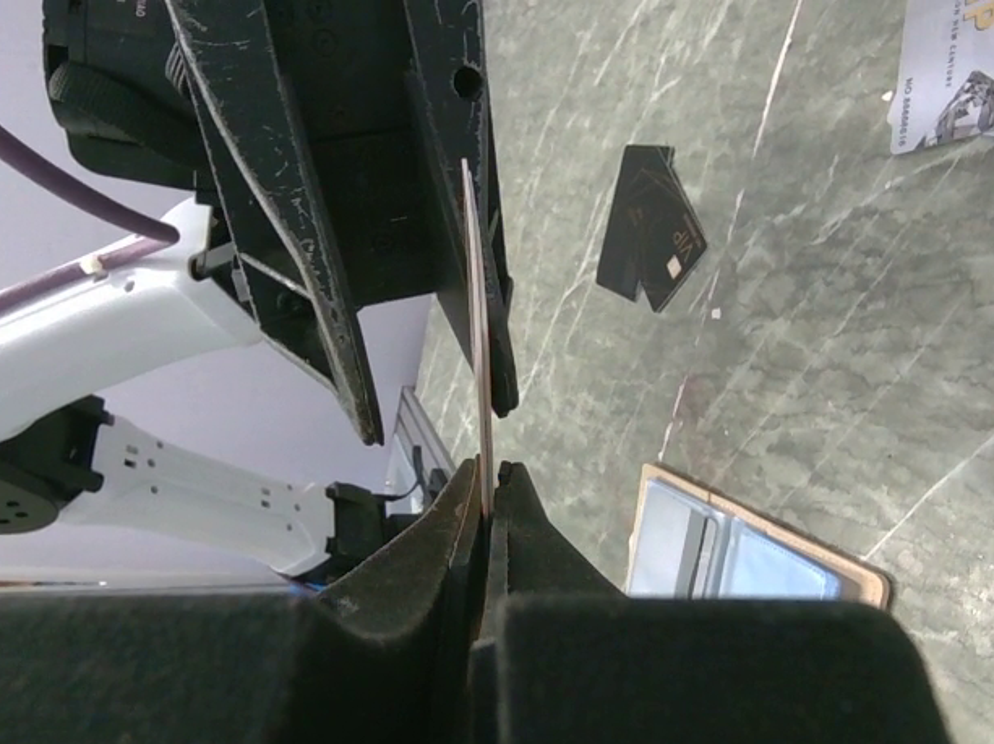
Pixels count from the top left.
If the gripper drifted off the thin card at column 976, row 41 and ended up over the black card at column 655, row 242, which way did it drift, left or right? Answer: left
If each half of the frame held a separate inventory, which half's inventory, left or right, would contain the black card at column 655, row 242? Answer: right
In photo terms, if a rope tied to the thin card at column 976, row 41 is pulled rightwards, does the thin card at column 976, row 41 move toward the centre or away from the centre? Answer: away from the centre
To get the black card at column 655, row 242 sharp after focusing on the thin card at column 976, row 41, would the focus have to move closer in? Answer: no
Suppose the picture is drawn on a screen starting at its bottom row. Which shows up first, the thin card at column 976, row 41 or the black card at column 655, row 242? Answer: the black card
